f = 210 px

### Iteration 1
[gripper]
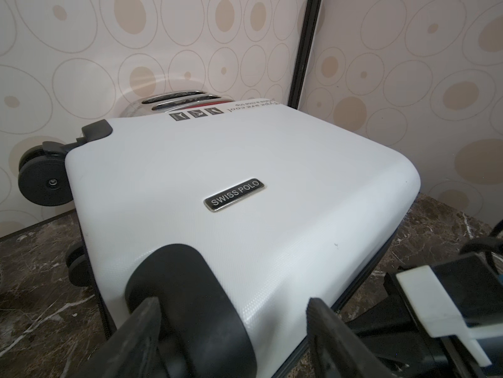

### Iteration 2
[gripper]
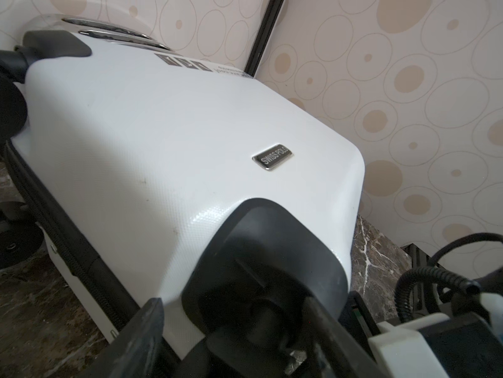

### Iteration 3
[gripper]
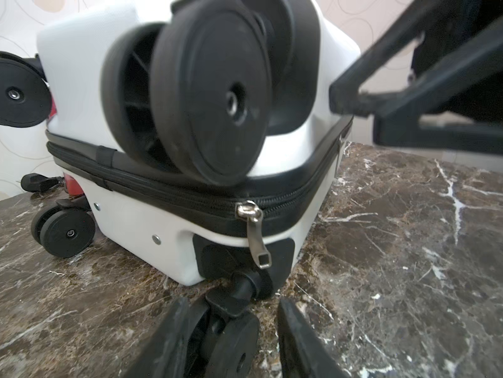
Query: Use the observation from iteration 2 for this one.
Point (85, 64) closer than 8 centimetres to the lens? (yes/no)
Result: no
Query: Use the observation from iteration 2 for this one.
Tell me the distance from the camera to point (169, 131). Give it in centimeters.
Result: From where the picture was taken, point (169, 131) is about 13.1 centimetres away.
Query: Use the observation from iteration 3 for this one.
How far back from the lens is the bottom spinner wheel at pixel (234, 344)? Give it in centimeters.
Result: The range from the camera to the bottom spinner wheel at pixel (234, 344) is 13.1 centimetres.
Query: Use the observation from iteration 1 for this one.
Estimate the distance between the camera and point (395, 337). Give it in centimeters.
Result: The depth at point (395, 337) is 19.3 centimetres.
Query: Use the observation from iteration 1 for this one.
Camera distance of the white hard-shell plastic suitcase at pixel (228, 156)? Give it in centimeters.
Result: The white hard-shell plastic suitcase at pixel (228, 156) appears at a camera distance of 21.1 centimetres.
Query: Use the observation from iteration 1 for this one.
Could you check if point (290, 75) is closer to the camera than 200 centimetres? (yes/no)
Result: yes
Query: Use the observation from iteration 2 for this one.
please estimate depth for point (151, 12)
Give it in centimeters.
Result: Point (151, 12) lies at roughly 42.2 centimetres from the camera.
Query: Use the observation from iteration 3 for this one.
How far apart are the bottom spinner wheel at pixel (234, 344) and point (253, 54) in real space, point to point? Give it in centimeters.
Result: As the crow flies, the bottom spinner wheel at pixel (234, 344) to point (253, 54) is 14.7 centimetres.
